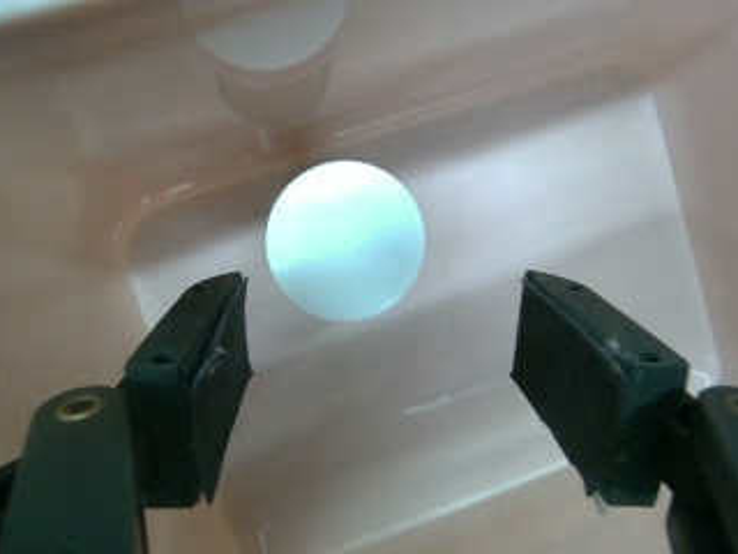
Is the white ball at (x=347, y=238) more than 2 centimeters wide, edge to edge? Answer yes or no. yes
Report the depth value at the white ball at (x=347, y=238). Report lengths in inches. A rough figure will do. 5 inches
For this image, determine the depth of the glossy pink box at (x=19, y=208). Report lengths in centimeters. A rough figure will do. 16 centimeters
